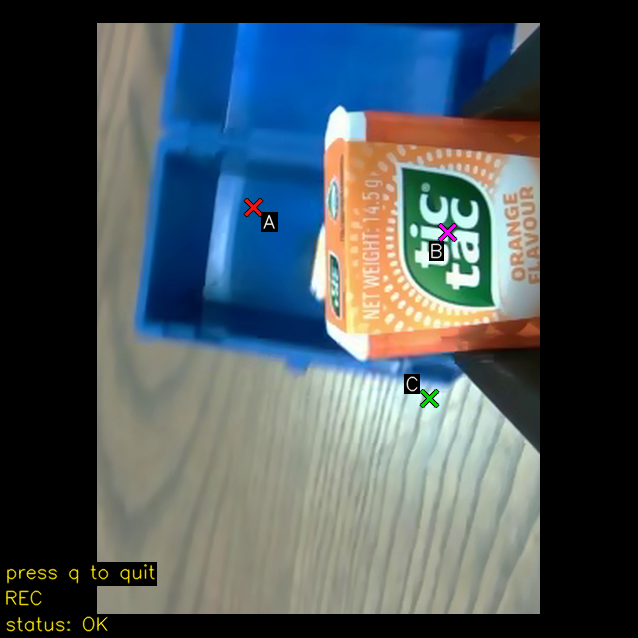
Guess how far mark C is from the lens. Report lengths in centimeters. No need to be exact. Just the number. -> 34
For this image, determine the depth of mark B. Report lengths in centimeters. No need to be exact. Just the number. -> 8
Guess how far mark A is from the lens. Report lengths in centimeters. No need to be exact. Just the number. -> 32
